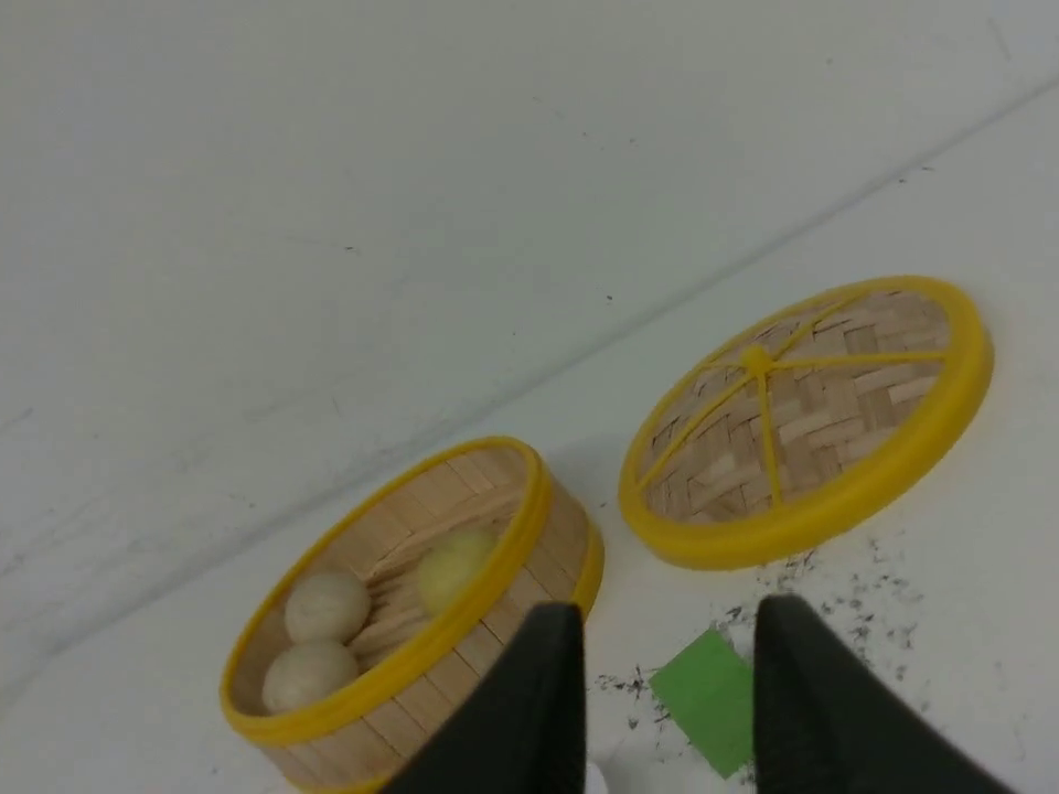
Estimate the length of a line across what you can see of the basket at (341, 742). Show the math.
Actual size ≈ 20.3 cm
Edge pixels: (253, 743), (559, 487)
Apparent size = √((559 − 253)² + (743 − 487)²) = 399 px
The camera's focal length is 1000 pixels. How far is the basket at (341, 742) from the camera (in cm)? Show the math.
Distance = focal length × actual size ÷ apparent size = 1000 × 20.3 ÷ 399 = 50.9 cm
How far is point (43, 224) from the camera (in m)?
0.773
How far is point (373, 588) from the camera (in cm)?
64.9
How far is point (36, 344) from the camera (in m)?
0.829
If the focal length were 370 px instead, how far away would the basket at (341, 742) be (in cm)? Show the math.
Distance = focal length × actual size ÷ apparent size = 370 × 20.3 ÷ 399 = 18.8 cm
